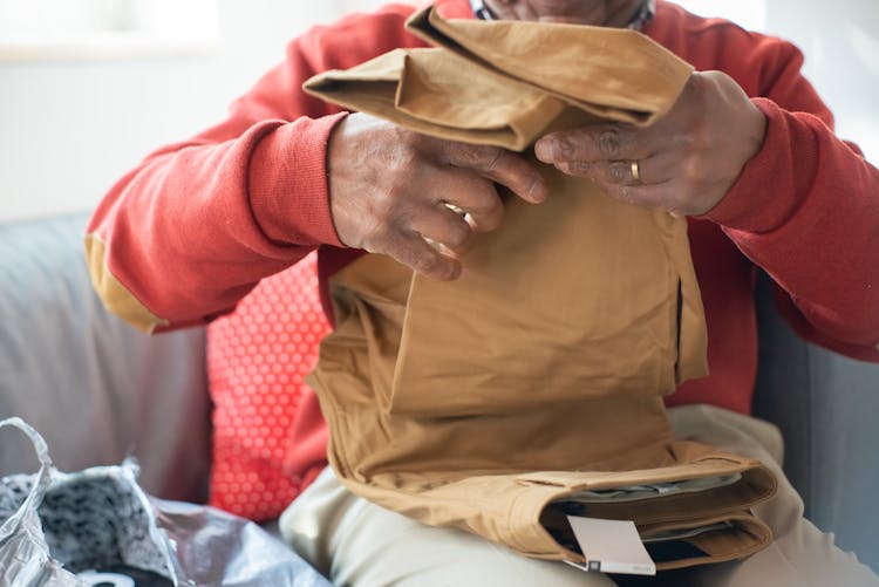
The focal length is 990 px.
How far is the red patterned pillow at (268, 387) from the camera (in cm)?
115.9
